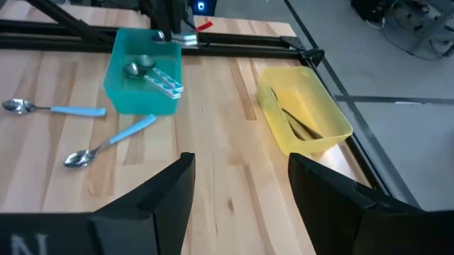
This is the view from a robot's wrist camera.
How far left or right of the fingertips is the light-blue handle located at (147, 121)? Reply in plain English.
For the light-blue handle located at (147, 121): 152 mm to the left.

What forward advance puts the fingertips level with the silver spoon located at (79, 159)? Reply in plain English.
Something like 212 mm.

quick check: the silver spoon located at (79, 159) left or right of the tool tip
Reply in plain English.
Left, no doubt.

how far forward must the claw go to be level with the light-blue handle located at (147, 121)
Reply in plain English.
About 294 mm along the axis.

